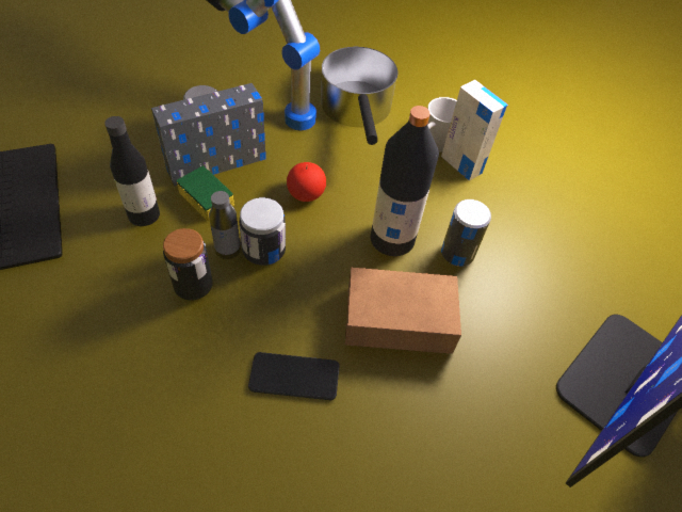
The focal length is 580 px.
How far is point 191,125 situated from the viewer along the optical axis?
1.083 meters

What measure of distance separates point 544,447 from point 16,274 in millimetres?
939

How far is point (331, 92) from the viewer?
1.271 meters

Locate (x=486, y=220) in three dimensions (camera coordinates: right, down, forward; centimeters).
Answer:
(25.4, -6.2, 101.8)

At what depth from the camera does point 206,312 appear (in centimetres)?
101.3

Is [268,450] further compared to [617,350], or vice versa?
[617,350]

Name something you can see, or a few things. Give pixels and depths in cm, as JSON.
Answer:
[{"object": "jar", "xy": [188, 264], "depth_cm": 93.9}, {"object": "can", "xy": [465, 232], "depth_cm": 102.3}, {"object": "box", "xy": [473, 129], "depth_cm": 115.7}, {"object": "phone", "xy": [294, 376], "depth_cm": 94.4}]

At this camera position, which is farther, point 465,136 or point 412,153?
point 465,136

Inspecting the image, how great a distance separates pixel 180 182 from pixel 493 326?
0.651 meters

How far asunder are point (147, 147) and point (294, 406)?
25.99 inches

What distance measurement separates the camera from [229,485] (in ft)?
2.773

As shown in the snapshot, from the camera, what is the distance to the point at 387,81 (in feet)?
4.479

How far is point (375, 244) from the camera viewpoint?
1.112 m

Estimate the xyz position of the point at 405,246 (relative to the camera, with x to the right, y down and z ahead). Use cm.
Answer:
(12.1, -1.7, 109.4)

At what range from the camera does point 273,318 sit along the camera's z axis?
3.327 feet

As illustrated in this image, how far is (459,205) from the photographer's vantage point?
3.394 feet

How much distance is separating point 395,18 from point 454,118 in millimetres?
553

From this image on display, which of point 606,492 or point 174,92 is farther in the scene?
point 174,92
